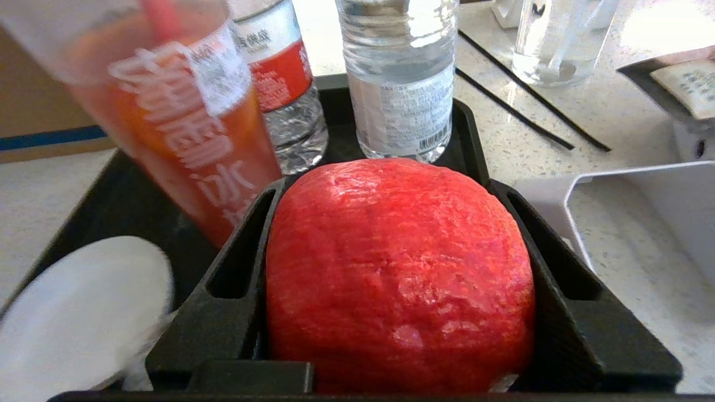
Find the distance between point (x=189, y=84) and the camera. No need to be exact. around 14 cm
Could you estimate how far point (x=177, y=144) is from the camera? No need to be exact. around 15 cm
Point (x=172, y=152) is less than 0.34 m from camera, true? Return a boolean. true
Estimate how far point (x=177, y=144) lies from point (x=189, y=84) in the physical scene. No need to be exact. around 3 cm
